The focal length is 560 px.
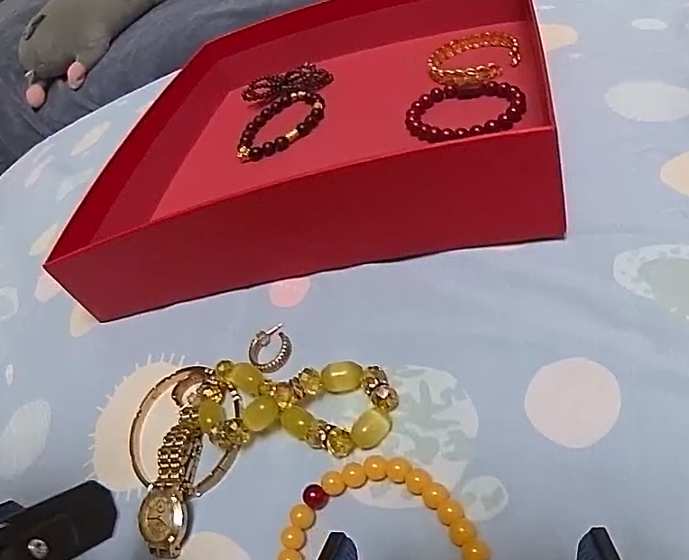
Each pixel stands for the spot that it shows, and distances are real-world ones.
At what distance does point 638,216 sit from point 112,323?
255 mm

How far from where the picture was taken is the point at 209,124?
1.329 ft

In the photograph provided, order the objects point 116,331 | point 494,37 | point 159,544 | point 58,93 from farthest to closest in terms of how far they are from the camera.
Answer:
point 58,93
point 494,37
point 116,331
point 159,544

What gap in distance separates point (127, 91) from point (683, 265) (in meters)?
1.093

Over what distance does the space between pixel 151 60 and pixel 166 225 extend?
931mm

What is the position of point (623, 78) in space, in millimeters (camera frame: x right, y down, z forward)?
(144, -120, 270)

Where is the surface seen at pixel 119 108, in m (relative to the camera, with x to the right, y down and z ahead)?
(-0.258, -0.202, 0.579)

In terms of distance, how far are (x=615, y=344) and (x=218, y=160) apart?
273 millimetres

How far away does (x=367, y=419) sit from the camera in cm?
17.5

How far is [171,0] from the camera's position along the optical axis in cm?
118.0

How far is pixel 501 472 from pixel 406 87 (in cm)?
25.3

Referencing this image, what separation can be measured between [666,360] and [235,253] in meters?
0.170

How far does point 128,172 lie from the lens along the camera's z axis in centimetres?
32.3

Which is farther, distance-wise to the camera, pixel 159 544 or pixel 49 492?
pixel 49 492

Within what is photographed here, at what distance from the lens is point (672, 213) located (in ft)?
0.628

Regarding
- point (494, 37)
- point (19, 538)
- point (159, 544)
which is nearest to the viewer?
point (19, 538)

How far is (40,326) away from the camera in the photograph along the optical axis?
1.055 ft

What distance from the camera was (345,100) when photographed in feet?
1.138

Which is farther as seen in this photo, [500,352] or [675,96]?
[675,96]

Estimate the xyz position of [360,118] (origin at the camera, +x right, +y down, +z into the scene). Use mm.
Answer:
(6, -96, 323)

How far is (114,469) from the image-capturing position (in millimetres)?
214

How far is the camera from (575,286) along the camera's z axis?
0.603 feet

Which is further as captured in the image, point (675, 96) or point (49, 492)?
point (675, 96)
